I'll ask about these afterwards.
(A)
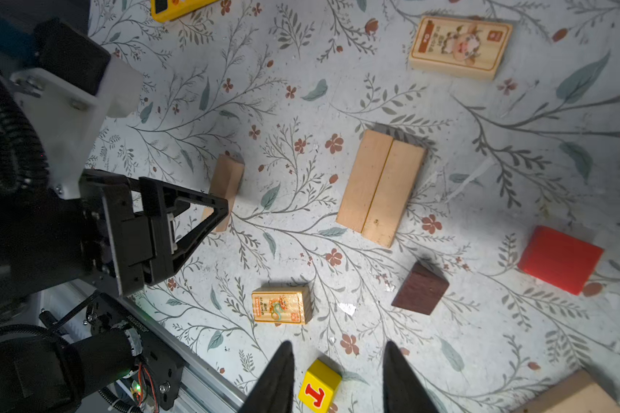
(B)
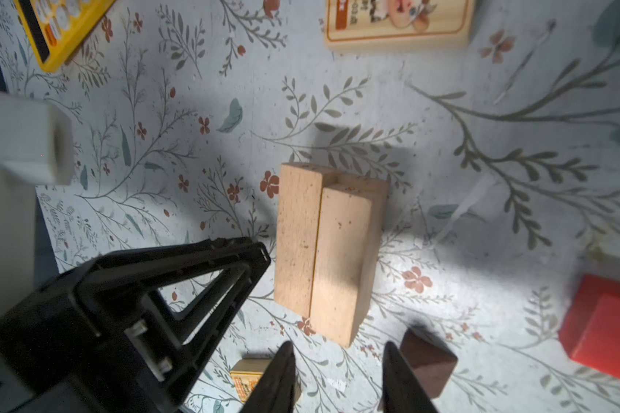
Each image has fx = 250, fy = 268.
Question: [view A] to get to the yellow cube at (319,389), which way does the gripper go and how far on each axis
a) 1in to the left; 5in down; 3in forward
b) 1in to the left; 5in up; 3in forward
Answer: a

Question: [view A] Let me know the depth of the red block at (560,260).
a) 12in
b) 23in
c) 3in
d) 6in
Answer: d

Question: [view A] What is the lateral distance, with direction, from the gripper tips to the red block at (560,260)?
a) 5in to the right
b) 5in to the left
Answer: a

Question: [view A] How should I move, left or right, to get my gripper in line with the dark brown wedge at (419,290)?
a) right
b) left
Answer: a

